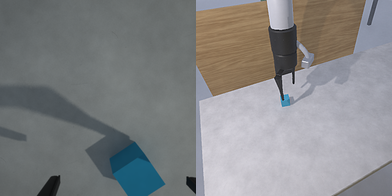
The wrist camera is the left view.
- between the surface at [182, 48] and the cube at [135, 172] which is further from camera
- the surface at [182, 48]
- Give an estimate of the distance between the surface at [36, 144] and the cube at [135, 172].
- approximately 99 millimeters
- how far away is the surface at [97, 59] from the camera in this shot
- approximately 162 millimeters
- Please give distance of the surface at [28, 113] from the surface at [146, 4].
- approximately 158 millimeters
- Estimate, in the real 3D scene, the distance from the surface at [144, 110] to the surface at [170, 148].
- approximately 46 millimeters
- Looking at this photo, what's the depth of the surface at [28, 113]?
- approximately 163 millimeters
